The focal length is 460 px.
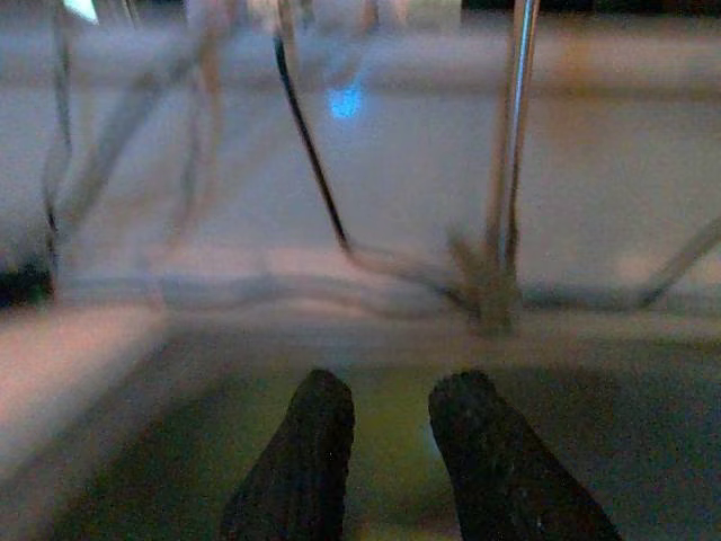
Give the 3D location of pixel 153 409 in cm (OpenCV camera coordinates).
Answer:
(-11.7, 7.7, 25.5)

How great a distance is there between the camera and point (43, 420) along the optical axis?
0.23 metres

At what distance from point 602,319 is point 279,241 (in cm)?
28.8

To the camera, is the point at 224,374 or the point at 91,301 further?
the point at 91,301

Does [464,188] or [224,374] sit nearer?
[224,374]

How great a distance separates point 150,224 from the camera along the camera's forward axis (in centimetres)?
40.8

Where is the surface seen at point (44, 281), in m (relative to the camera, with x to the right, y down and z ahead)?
(-0.280, 0.007, 0.397)

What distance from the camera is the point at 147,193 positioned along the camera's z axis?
395mm

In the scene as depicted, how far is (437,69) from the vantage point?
0.36m

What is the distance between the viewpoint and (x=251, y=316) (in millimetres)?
368

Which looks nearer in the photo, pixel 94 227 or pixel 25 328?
pixel 25 328

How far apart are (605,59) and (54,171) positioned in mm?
465

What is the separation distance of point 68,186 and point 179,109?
0.399ft

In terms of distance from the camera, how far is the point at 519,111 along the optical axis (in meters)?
0.33

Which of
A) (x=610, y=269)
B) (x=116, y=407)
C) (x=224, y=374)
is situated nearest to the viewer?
(x=116, y=407)

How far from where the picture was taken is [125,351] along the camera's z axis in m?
0.31

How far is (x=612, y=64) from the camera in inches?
13.99

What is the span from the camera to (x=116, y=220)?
0.40 m

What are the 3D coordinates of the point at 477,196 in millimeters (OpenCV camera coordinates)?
(103, -67, 400)

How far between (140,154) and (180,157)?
0.112 feet

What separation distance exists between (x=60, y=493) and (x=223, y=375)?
12.0 cm

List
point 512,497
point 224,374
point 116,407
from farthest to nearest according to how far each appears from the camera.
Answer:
point 224,374
point 116,407
point 512,497

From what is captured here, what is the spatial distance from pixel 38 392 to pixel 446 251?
1.043 feet
